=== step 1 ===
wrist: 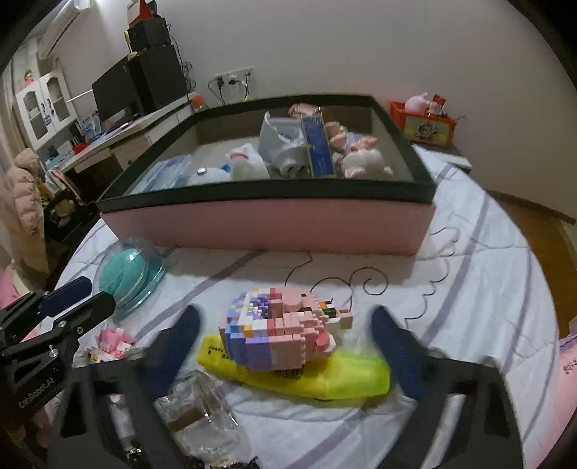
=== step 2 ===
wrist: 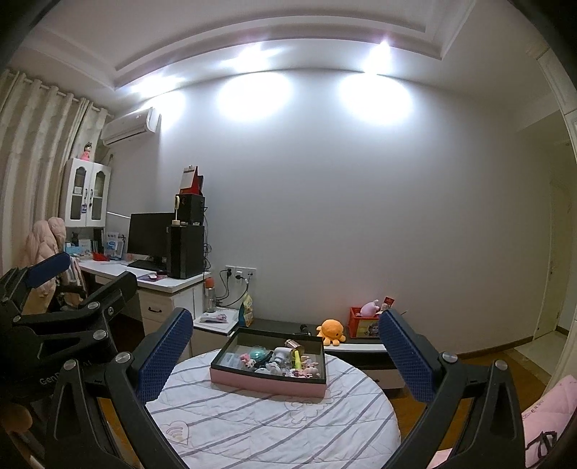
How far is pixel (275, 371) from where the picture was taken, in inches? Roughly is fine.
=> 19 inches
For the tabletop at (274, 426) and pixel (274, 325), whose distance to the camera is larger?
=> pixel (274, 325)
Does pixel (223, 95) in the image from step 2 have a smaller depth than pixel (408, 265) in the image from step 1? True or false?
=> false
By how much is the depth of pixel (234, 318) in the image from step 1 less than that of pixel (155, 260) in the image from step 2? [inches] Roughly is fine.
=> 62 inches
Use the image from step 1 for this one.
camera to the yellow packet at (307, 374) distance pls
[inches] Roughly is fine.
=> 4 inches
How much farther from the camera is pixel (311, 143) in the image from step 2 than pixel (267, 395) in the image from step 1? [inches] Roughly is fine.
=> 57 inches
